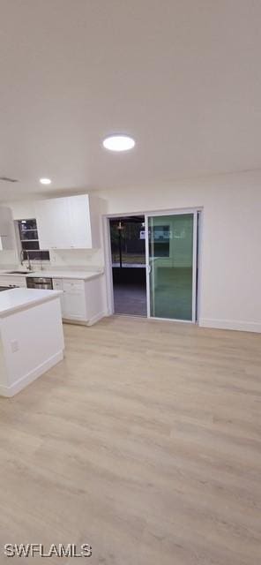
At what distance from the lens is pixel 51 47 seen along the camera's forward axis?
1.12 m

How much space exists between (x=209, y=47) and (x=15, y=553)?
8.74 feet

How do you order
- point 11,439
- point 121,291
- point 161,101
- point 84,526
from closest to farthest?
point 84,526 → point 161,101 → point 11,439 → point 121,291

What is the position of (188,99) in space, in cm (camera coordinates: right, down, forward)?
(38, -121, 158)

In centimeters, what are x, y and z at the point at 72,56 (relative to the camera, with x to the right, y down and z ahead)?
(-29, -112, 118)

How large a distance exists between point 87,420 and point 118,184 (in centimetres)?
341

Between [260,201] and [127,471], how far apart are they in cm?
354

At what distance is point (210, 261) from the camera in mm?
3818

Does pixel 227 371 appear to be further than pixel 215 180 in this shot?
No

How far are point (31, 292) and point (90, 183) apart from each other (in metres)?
2.01

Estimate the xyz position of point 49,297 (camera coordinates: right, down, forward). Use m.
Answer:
(-0.95, 0.18, 2.82)

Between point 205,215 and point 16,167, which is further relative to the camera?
point 205,215

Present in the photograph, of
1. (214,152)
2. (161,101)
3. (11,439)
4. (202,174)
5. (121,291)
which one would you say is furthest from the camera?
(121,291)

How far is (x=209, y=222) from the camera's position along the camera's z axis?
3.71 metres

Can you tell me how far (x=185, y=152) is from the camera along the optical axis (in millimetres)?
2578

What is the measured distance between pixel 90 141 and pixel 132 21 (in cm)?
129

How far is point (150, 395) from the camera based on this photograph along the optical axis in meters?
2.34

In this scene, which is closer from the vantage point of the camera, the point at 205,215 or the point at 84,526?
the point at 84,526

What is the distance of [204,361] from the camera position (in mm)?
2934

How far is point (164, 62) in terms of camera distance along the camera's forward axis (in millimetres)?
1241

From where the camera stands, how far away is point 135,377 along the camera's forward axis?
8.71 ft

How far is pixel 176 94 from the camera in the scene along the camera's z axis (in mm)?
1519

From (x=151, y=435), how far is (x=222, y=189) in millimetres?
3308
